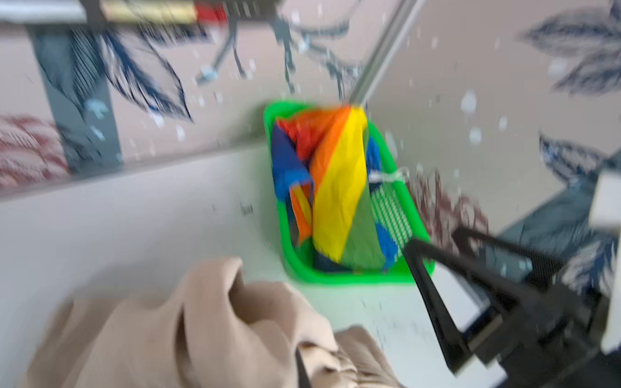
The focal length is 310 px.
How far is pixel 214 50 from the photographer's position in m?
0.509

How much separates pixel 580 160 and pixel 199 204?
2.026 feet

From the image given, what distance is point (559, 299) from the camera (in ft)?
0.653

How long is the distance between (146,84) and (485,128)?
617mm

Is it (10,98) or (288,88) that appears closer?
(10,98)

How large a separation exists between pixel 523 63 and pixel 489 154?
15.4 centimetres

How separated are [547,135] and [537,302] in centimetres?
47.0

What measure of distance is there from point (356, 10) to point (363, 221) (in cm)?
40.5

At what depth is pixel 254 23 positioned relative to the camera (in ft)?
1.686

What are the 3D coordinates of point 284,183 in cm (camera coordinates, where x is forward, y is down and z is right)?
(45.8, -1.6, -4.1)

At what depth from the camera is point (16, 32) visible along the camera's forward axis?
0.329 meters

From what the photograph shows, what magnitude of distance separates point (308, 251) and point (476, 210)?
0.372m

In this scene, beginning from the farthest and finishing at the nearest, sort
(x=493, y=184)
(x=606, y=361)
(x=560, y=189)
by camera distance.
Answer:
(x=493, y=184)
(x=560, y=189)
(x=606, y=361)

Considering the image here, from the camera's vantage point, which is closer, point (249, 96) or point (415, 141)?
point (249, 96)

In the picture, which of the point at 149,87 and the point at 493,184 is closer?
the point at 149,87

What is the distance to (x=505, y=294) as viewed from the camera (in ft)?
0.640

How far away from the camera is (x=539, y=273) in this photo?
27.1 cm

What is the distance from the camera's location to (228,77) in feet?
1.856

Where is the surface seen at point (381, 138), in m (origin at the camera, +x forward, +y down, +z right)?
(0.678, -0.114, 0.146)

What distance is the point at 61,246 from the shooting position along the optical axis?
1.372ft

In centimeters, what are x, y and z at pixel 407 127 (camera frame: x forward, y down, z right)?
(74.4, -14.9, 22.1)

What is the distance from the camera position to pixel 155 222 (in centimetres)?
49.4

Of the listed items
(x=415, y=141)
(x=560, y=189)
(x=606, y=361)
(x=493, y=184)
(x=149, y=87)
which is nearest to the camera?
(x=606, y=361)
